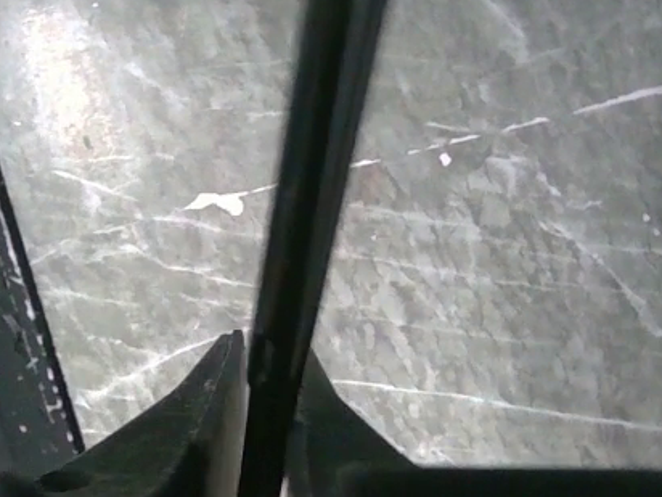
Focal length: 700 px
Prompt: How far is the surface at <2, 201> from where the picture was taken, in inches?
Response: 16.0in

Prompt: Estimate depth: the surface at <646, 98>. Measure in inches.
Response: 16.0in

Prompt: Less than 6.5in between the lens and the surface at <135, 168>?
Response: No

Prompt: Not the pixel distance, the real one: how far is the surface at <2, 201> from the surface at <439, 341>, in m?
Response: 0.275m

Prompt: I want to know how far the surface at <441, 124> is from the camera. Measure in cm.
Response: 40.5cm

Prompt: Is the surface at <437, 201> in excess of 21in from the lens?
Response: No

